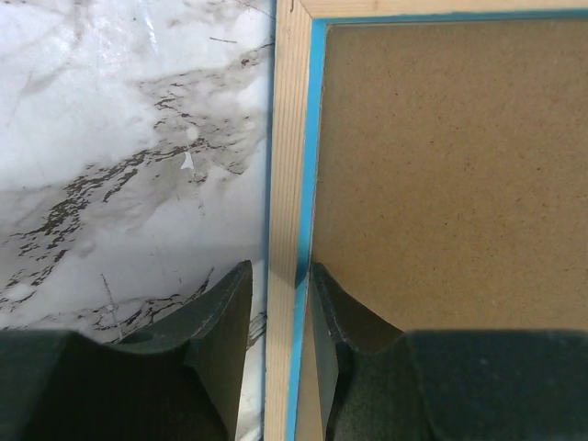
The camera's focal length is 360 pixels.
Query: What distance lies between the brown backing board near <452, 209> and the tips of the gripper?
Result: 71 millimeters, roughly.
